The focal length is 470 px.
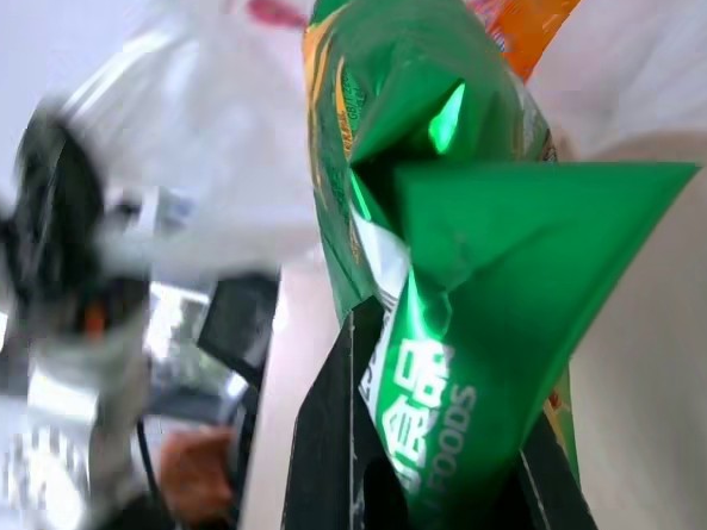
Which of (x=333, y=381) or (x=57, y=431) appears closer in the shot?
(x=333, y=381)

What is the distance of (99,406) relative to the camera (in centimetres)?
25.4

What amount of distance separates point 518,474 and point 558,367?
0.015 metres

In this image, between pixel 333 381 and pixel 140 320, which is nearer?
pixel 333 381

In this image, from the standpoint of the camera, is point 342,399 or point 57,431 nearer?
point 342,399

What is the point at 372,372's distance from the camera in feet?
0.211

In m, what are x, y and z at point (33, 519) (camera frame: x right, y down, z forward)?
(-0.178, 0.142, 0.258)

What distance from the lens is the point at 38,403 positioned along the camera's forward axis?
0.252m

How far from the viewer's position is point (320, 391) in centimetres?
7.0

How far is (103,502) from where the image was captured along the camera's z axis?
266 mm

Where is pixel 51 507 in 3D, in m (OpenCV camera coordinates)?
(-0.168, 0.136, 0.258)

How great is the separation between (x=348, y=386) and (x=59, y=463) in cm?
27.0

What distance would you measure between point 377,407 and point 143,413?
0.915 feet

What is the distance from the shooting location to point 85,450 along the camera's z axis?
0.259m

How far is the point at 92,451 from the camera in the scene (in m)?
0.262

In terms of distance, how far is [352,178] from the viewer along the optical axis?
0.215 ft

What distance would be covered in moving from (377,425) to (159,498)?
11.95 inches

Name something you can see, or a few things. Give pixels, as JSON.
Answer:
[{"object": "bag", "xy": [209, 155]}, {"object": "packet", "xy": [447, 275]}]
